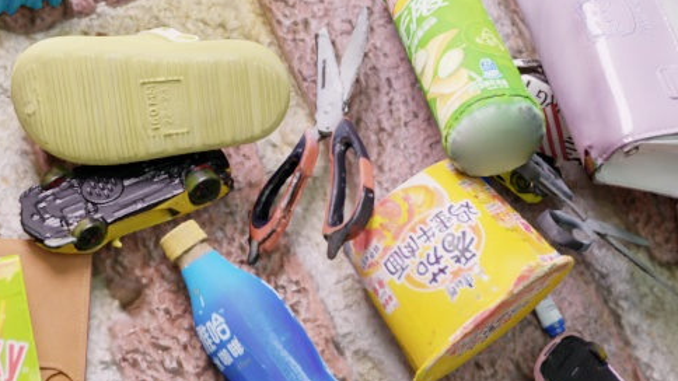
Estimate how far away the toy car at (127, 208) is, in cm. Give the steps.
Edge pixels: (20, 212), (230, 189)
True size across the line of sight ~ 14.8 cm
Size in the image = sqrt((230 - 20)**2 + (212 - 189)**2) = 211 px
Focal length ~ 1290 px
Distance from the camera = focal length * true size / size in the image = 1290 * 14.8 / 211 = 90.5 cm
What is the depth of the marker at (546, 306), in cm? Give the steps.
Edge pixels: (512, 172), (564, 332)
True size across the line of sight ~ 12.8 cm
Size in the image = sqrt((564 - 512)**2 + (332 - 172)**2) = 168 px
Distance from the camera = focal length * true size / size in the image = 1290 * 12.8 / 168 = 98.3 cm
